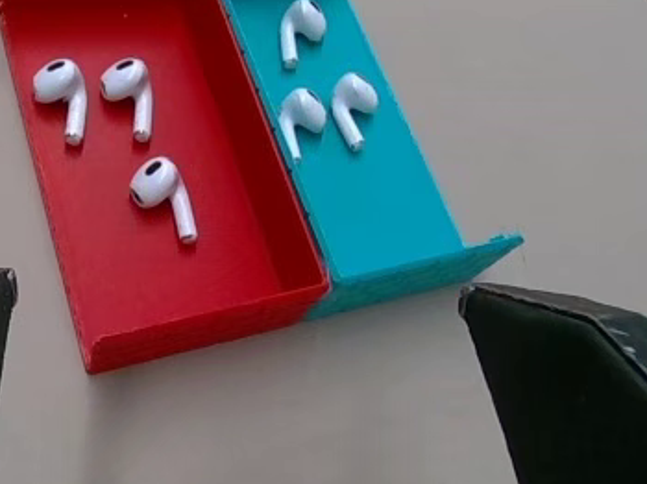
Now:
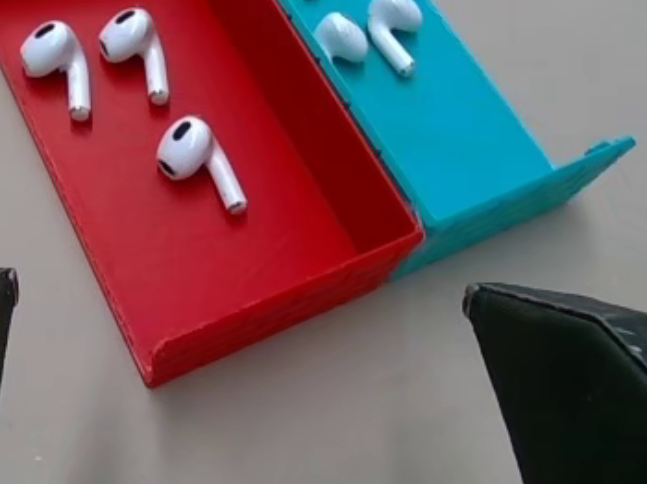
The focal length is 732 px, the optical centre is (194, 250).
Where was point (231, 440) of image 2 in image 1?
[147, 427]
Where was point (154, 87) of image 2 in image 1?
[138, 127]
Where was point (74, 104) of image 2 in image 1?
[70, 131]
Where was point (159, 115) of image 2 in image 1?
[140, 151]
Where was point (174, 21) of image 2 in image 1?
[167, 73]
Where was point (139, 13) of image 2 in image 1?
[137, 64]
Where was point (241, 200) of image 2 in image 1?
[192, 233]
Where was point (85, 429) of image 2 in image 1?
[31, 398]
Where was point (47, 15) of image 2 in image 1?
[60, 53]
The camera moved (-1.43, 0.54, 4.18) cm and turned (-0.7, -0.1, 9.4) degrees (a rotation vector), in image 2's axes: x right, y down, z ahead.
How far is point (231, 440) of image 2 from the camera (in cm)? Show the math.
Match in image 1: (147, 427)
Lens distortion: small
Corrected for the turn = (147, 427) rotated by (0.7, 0.1, -9.4) degrees = (177, 423)
Shift in x = 177 - 231 = -54 px
Pixels from centre = 177 - 194 = -17 px
Depth = (focal length * move right - pixels from centre * move ahead) / shift = (732 * (-1.43) - (-17) * 4.18) / (-54) = (-1046.76 - (-71.06)) / (-54) = -975.7 / (-54) = 18.1 cm
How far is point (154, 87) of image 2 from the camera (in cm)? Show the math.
Match in image 1: (138, 127)
Lens distortion: small
Corrected for the turn = (138, 127) rotated by (0.7, 0.1, -9.4) degrees = (119, 129)
Shift in y = 129 - 87 = 42 px
Pixels from centre = 129 - 250 = -121 px
Depth = (focal length * move down - pixels from centre * move ahead) / shift = (732 * 0.54 - (-121) * 4.18) / 42 = (395.28 - (-505.78)) / 42 = 901.06 / 42 = 21.5 cm
